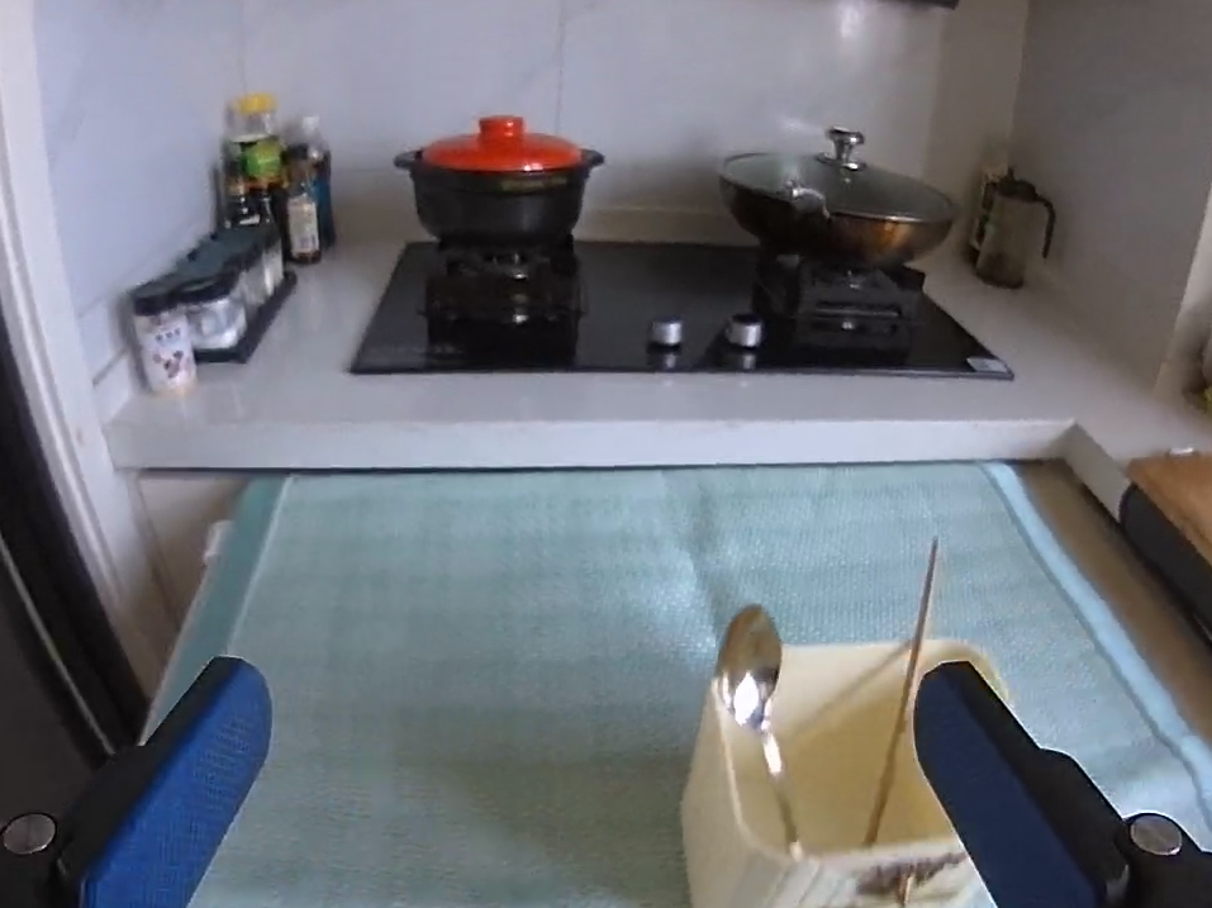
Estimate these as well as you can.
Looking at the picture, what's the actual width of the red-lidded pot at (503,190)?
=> About 20.3 centimetres.
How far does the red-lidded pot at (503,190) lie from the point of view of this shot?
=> About 82.2 centimetres.
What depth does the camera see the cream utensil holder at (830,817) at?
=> About 38.9 centimetres.
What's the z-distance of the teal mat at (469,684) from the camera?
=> About 51.7 centimetres.
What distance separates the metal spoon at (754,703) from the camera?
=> About 36.9 centimetres.
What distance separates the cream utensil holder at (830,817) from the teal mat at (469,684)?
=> About 25.6 centimetres.
